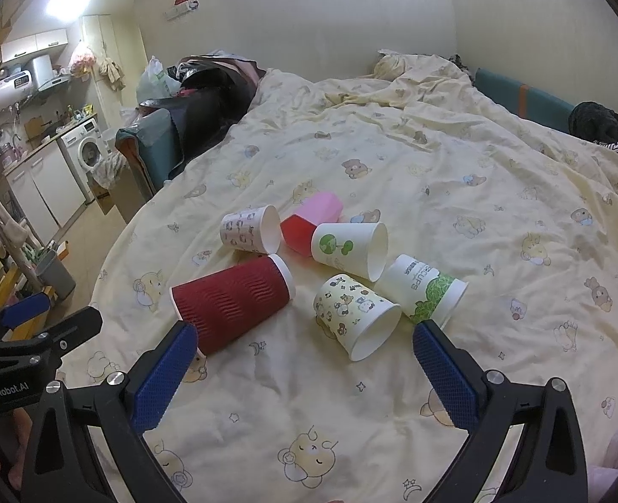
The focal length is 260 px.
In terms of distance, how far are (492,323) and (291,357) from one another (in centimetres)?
23.6

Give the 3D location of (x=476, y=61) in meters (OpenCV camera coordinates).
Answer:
(1.005, -1.124, 1.002)

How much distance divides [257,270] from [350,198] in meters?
0.238

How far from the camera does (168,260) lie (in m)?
0.372

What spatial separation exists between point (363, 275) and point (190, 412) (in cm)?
24.2

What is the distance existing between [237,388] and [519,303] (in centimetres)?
35.1

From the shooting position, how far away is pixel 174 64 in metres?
1.175

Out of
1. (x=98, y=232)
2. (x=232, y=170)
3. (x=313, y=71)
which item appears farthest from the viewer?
(x=98, y=232)

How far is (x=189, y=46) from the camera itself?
1116mm

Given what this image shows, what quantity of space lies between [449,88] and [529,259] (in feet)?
3.191

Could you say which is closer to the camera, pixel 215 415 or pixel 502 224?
pixel 215 415

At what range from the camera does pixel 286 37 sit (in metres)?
1.154

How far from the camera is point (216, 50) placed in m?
1.158

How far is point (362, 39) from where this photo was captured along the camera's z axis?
115.8 cm

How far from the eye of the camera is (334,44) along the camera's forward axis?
1187 mm

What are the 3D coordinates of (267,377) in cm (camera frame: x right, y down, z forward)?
(-4.3, 13.0, 24.4)

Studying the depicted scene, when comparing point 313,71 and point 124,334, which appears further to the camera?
point 313,71

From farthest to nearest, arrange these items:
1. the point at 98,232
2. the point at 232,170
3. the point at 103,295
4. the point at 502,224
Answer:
the point at 98,232 → the point at 232,170 → the point at 502,224 → the point at 103,295

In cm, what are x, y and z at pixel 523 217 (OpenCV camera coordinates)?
(37.9, -5.9, 34.4)

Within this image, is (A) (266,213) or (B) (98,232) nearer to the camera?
(A) (266,213)

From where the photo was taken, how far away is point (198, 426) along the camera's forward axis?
0.642 feet

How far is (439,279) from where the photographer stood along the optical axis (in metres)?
0.239

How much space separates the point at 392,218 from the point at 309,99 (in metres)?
0.879
